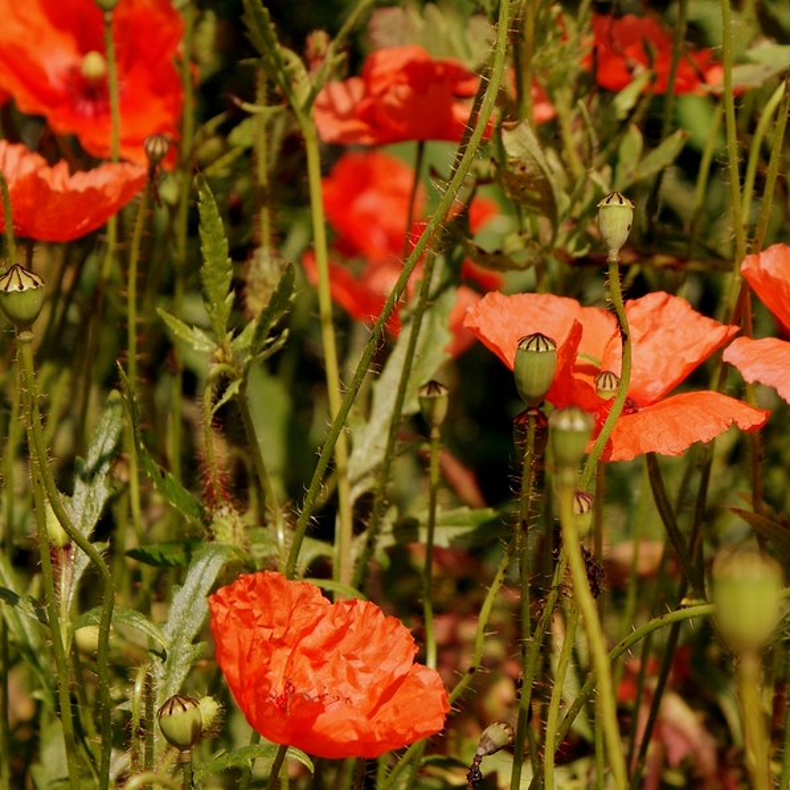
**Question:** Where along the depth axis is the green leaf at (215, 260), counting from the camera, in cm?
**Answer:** 47.4 cm

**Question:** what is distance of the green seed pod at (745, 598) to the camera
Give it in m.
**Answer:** 0.337 m

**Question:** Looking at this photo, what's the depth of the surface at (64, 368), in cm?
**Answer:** 57.7 cm

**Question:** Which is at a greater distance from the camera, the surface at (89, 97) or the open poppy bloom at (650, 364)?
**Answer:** the surface at (89, 97)

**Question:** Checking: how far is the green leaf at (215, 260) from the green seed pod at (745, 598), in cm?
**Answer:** 18.9 cm

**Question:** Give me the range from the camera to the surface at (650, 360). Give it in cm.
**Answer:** 46.8 cm

